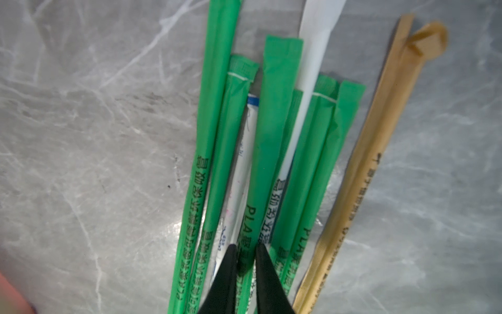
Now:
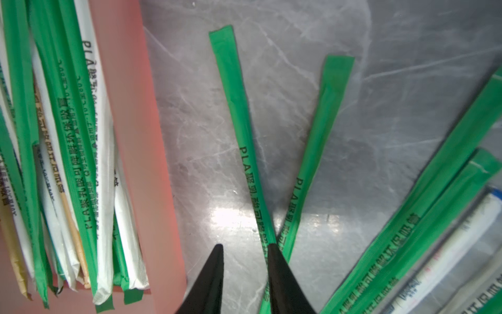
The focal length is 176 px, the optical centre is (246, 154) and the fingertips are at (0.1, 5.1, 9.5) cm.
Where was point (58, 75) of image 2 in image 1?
out of view
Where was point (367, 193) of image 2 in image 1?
[119, 145]
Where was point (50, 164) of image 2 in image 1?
out of view
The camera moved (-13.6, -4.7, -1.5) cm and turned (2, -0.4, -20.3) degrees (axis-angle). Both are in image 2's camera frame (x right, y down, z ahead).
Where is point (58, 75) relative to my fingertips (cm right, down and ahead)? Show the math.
Same point in image 1: out of view, so can't triangulate
Depth by eye ≈ 11.4 cm
Right of the camera ≈ -12.2 cm
Down from the camera ≈ -4.8 cm
From the fingertips = (right, down, depth) - fingertips = (-12.2, -4.8, 11.4) - (0.1, 5.1, 9.5) = (-12.3, -9.9, 1.9) cm
If I closed now, would that point be between the fingertips? no
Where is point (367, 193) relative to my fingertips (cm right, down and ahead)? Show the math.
Same point in image 1: (119, 145)
Lens distortion: small
With the camera's turn undone = (119, 145) rotated by (-2, 0.4, 20.3) degrees = (131, 108)
Disparity in x = 131 - 367 = -236 px
Pixels from centre = 131 - 246 = -115 px
Depth = (focal length × move right - pixels from centre × move ahead) / disparity = (176 × (-13.6) - (-115) × (-1.5)) / (-236) = (-2393.6 - 172.5) / (-236) = -2566.1 / (-236) = 10.9 cm
Right of the camera = (x - centre x) × depth / focal length = (367 - 246) × 10.9 / 176 = 7.5 cm
Down from the camera = (y - centre y) × depth / focal length = (193 - 154) × 10.9 / 176 = 2.4 cm
From the fingertips = (right, down, depth) - fingertips = (7.5, 2.4, 10.9) - (0.1, 5.1, 9.5) = (7.4, -2.7, 1.4) cm
If I closed now, would that point be between the fingertips? no
